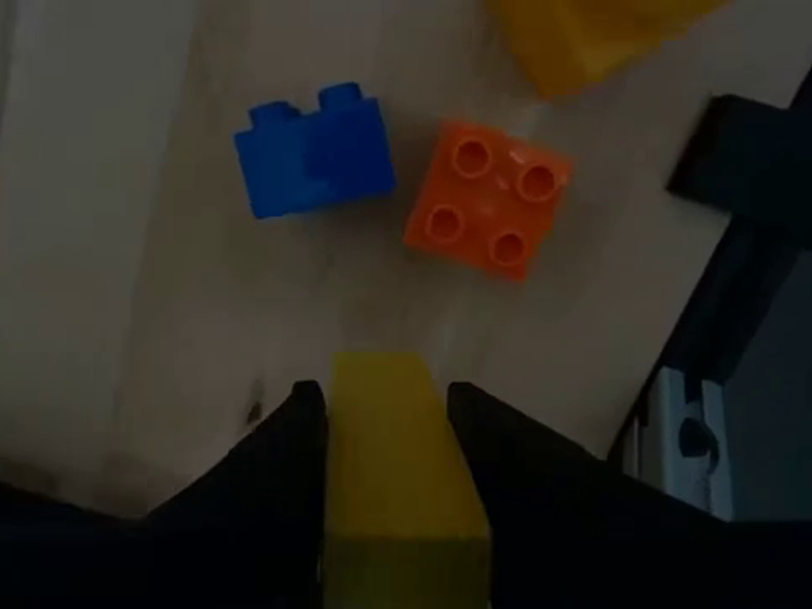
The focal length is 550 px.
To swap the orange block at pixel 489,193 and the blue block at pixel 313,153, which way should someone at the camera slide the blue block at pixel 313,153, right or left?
right
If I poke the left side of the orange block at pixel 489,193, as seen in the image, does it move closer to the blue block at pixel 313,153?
no
